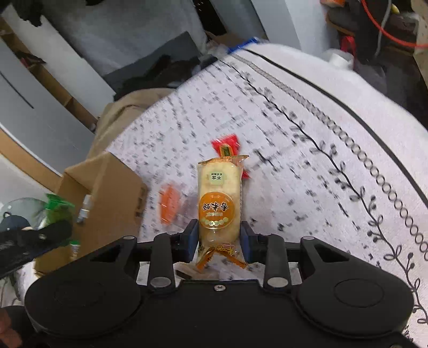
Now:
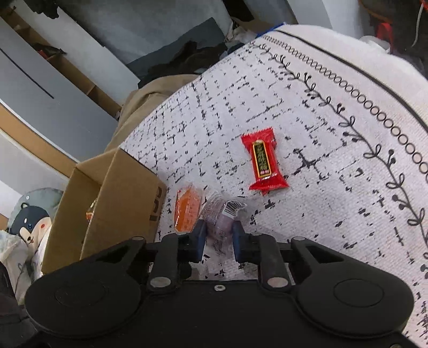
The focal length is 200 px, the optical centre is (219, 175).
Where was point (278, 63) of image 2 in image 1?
[243, 79]
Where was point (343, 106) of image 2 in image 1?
[294, 114]
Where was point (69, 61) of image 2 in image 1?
[48, 71]
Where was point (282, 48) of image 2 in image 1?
[247, 65]
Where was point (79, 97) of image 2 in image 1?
[57, 108]
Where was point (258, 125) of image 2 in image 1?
[224, 132]
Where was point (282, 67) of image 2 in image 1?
[246, 83]
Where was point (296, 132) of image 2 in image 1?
[255, 137]
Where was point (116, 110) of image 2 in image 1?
[91, 122]
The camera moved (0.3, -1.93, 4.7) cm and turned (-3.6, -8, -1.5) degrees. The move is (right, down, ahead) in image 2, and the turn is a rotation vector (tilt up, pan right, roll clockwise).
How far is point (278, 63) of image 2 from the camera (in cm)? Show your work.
In image 1: (243, 79)
Lens distortion: too large to triangulate
Estimated depth ≈ 26.4 cm
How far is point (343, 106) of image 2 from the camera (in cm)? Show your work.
In image 1: (294, 114)
Lens distortion: too large to triangulate
Estimated depth ≈ 17.1 cm
